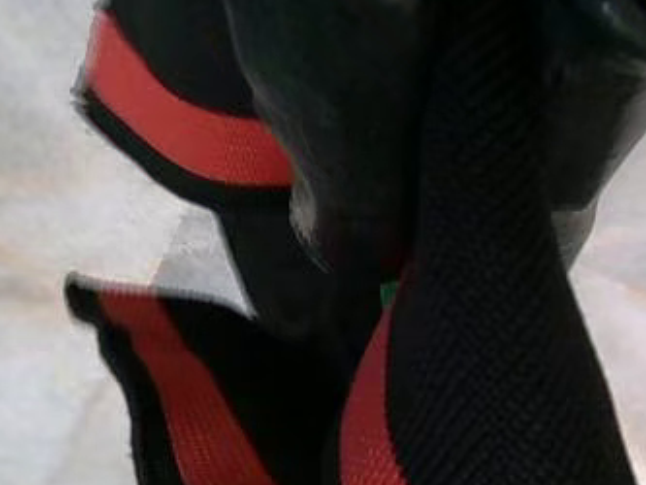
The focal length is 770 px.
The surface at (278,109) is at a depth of seven centimetres.
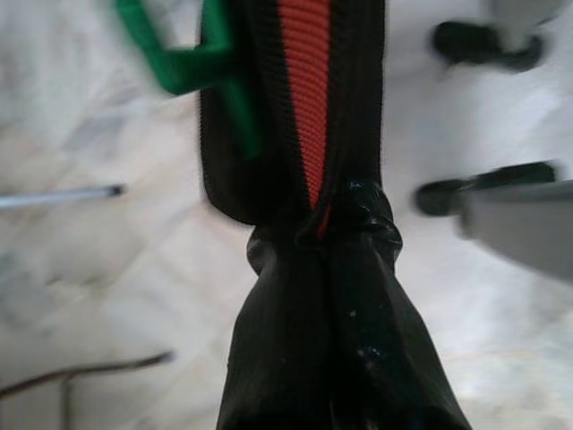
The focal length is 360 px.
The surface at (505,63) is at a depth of sixty-two centimetres.
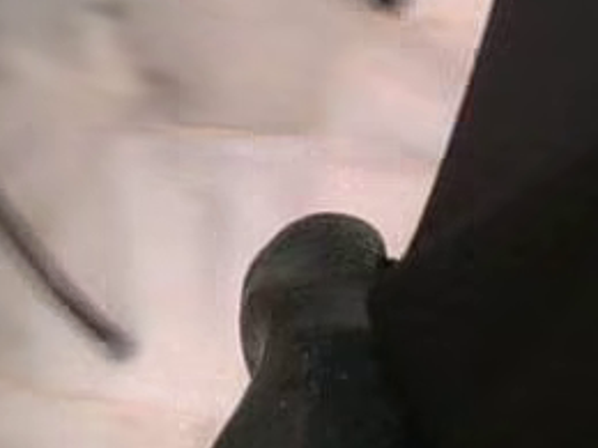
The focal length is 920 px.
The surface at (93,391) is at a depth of ninety-three centimetres.
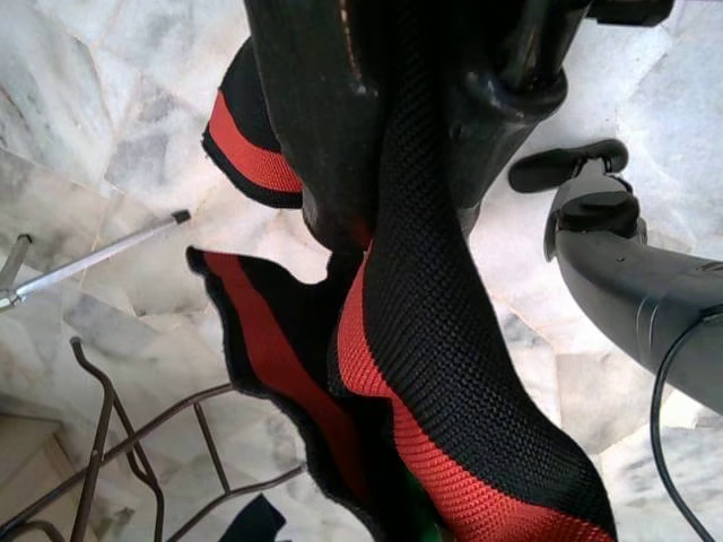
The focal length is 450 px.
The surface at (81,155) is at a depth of ninety-four centimetres.
